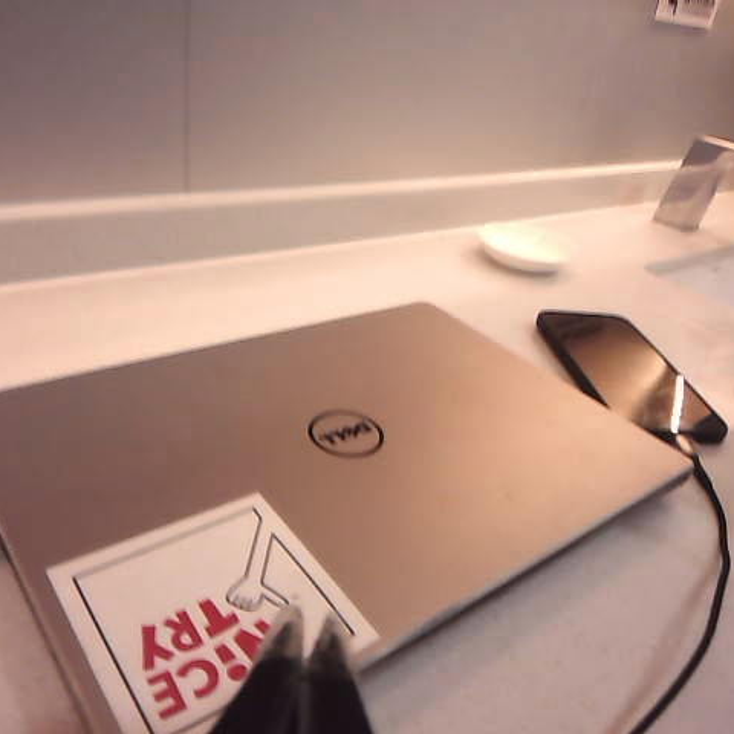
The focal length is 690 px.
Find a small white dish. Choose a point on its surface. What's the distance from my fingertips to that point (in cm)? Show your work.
Where the fingertips would meet: pixel (307, 647), depth ≈ 9.5 cm
Small white dish: pixel (520, 245), depth ≈ 72.2 cm
Forward = object depth - fingertip depth = 72.2 - 9.5 = 62.7 cm
Right of the fingertips ≈ 16.0 cm
Down from the fingertips ≈ -16.6 cm
Total distance = √(forward² + right² + down²) = √(62.7² + 16.0² + (-16.6)²) = 66.8 cm
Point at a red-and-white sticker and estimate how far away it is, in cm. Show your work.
Pixel: (170, 607)
Edge pixels: (92, 666), (316, 559)
Size in the image = √((316 - 92)² + (666 - 559)²) = 248 px
Physical size ≈ 8.9 cm
Depth = focal length · physical size / size in the image = 690 · 8.9 / 248 = 24.8 cm
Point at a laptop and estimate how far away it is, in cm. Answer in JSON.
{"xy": [367, 470], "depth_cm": 34.2}
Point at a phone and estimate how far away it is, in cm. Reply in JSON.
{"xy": [609, 358], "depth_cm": 51.3}
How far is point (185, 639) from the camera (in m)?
0.245
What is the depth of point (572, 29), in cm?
74.6
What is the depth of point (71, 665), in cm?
23.1
